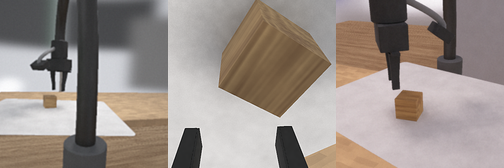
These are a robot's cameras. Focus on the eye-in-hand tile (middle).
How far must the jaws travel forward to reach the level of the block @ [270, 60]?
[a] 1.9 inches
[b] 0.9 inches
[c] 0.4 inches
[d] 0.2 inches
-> [b]
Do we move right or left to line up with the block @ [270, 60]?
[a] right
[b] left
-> [a]
